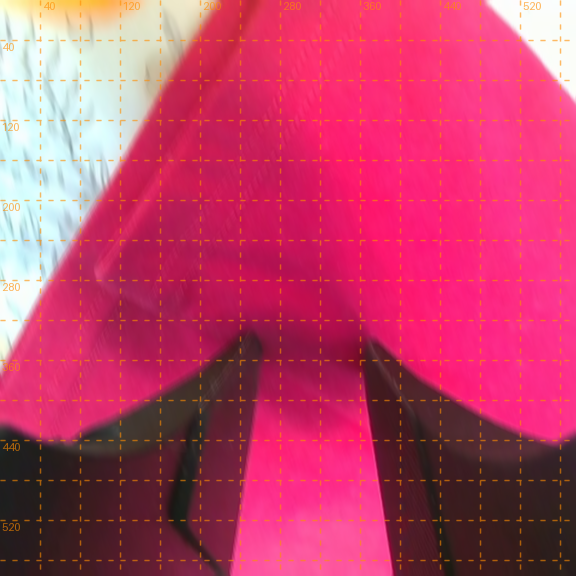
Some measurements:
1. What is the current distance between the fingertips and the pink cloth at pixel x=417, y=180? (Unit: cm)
6.1 cm.
